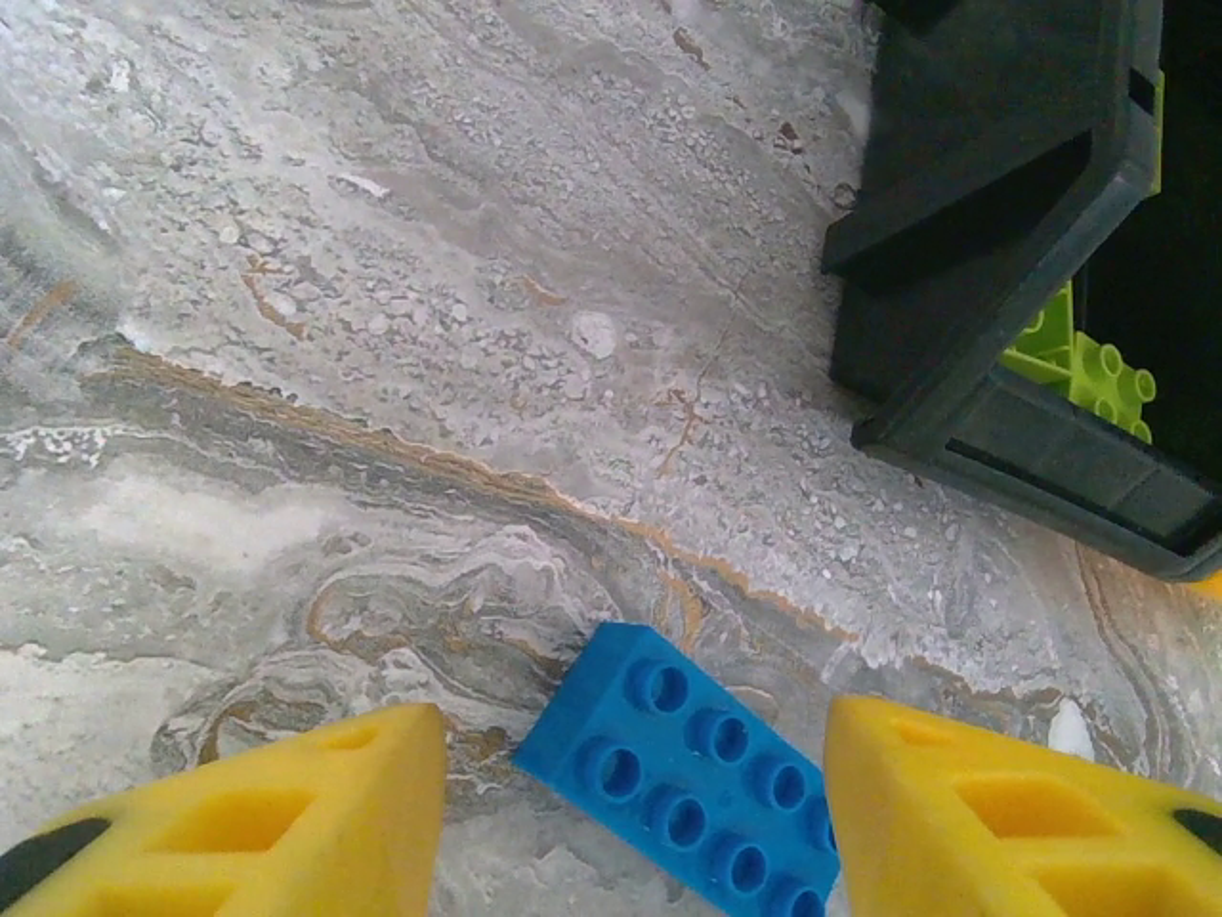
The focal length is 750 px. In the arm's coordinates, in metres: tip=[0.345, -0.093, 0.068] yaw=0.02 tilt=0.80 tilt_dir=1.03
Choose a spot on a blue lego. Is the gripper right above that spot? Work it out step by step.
Blue lego: pixel (638, 740)
Going straight down, the gripper lands at: (493, 700)
Offset right in the image: about 0.020 m
Offset up in the image: about -0.005 m
Image right, in the arm's axes = (cos(yaw), sin(yaw)) = (cos(0.02), sin(0.02)) = (1.000, 0.020)
Image up, in the arm's axes = (-sin(yaw), cos(yaw)) = (-0.020, 1.000)
Move = offset right * image right + offset up * image up = 0.020 * (1.000, 0.020) + (-0.005) * (-0.020, 1.000) = (0.020, -0.005) m
New position = tip + move = (0.345, -0.093) + (0.020, -0.005) = (0.365, -0.098) m
Distance to move = sqrt(0.020^2 + (-0.005)^2) = 0.021 m
Lined up (within 0.02 m)? 0.021 >= 0.02, so no
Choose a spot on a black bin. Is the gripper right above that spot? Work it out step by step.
Black bin: pixel (1012, 167)
Going straight down, the gripper lands at: (493, 700)
Offset right in the image: about 0.079 m
Offset up in the image: about 0.098 m
Image right, in the arm's axes = (cos(yaw), sin(yaw)) = (cos(0.02), sin(0.02)) = (1.000, 0.020)
Image up, in the arm's axes = (-sin(yaw), cos(yaw)) = (-0.020, 1.000)
Move = offset right * image right + offset up * image up = 0.079 * (1.000, 0.020) + 0.098 * (-0.020, 1.000) = (0.077, 0.100) m
New position = tip + move = (0.345, -0.093) + (0.077, 0.100) = (0.422, 0.007) m
Distance to move = sqrt(0.077^2 + 0.100^2) = 0.126 m
Lined up (within 0.02 m)? 0.126 >= 0.02, so no
